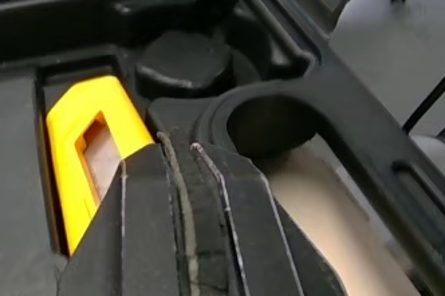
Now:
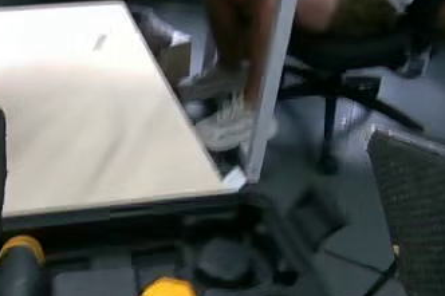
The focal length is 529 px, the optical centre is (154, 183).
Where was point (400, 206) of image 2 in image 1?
on the gripper
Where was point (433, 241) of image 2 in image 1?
on the gripper
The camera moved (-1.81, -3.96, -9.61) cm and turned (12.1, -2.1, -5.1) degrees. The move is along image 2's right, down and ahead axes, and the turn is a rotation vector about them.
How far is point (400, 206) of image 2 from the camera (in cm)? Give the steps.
In image 1: it moves with the camera, so can't triangulate
Estimated depth ≈ 9.0 cm
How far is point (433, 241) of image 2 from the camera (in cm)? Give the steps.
In image 1: it moves with the camera, so can't triangulate
Estimated depth ≈ 7.9 cm
